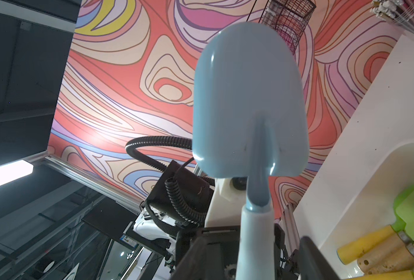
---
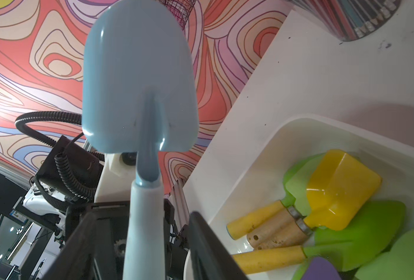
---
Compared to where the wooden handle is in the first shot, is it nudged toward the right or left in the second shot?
left
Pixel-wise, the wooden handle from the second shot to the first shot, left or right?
right
